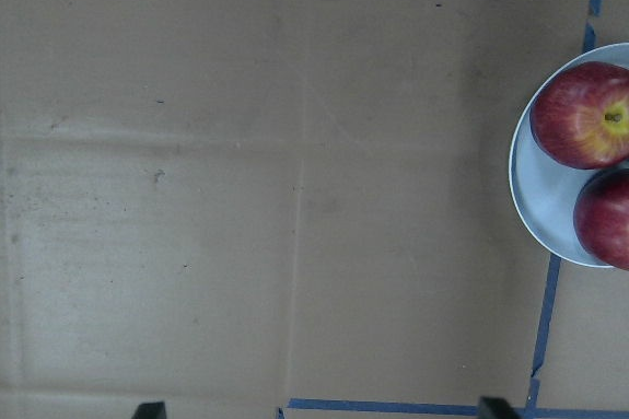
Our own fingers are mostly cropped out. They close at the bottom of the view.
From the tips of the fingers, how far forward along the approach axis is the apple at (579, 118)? about 21.2 centimeters
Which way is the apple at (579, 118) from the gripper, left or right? right
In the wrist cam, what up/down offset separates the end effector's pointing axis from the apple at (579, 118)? 11.5 centimeters up
